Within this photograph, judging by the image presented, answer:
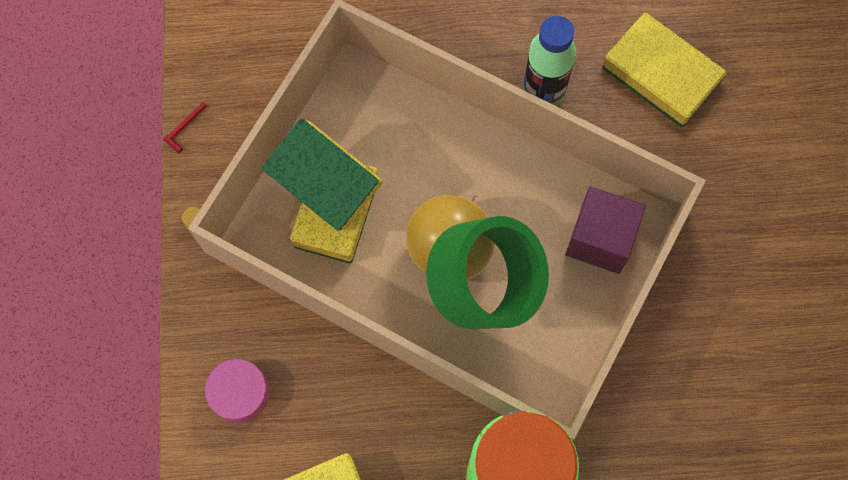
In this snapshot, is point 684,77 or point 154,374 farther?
point 154,374

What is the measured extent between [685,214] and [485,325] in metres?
0.210

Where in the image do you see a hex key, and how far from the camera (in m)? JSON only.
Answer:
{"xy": [181, 127], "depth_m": 1.050}

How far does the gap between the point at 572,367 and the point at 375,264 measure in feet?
0.675

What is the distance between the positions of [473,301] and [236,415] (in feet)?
0.797

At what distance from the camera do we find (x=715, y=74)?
3.402ft

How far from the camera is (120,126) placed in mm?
2043

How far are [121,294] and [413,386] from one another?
110.8cm

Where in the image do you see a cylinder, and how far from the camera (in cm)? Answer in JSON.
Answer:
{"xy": [237, 390], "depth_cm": 95.5}

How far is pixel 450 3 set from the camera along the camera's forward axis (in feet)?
3.584

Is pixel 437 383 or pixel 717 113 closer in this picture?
pixel 437 383

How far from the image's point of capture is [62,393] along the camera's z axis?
1.894 metres

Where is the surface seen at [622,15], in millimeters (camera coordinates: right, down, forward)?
(201, -227, 1086)

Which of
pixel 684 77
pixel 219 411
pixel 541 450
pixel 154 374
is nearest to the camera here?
pixel 541 450

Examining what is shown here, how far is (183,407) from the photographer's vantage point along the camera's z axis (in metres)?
0.975

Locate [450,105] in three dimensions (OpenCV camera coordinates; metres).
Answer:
(0.026, -0.132, 1.056)

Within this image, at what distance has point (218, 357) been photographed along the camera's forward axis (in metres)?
0.989

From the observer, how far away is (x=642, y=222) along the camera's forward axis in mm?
1018

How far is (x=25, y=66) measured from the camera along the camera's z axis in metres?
2.083
